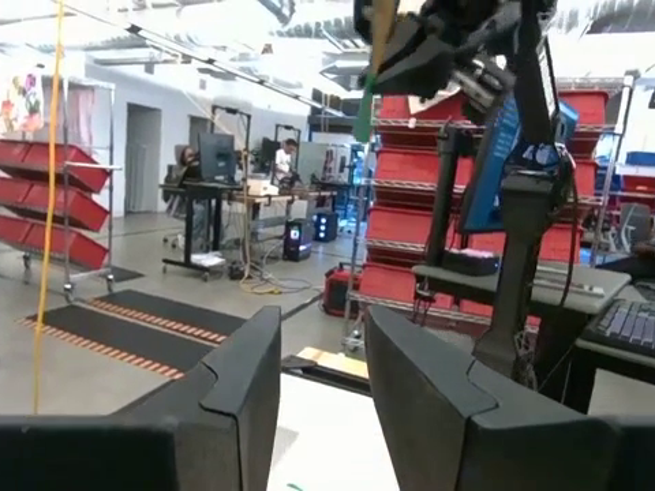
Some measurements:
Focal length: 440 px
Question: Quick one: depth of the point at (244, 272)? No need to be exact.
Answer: 451 cm

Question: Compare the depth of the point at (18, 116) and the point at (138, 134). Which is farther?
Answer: the point at (138, 134)

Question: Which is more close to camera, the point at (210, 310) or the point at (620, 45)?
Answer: the point at (210, 310)

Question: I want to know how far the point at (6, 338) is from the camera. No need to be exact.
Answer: 260 cm

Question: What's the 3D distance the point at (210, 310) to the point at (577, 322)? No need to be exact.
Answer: 289 cm

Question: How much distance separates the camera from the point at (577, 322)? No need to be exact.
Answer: 106 cm

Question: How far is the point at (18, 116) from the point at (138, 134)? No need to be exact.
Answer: 228 cm

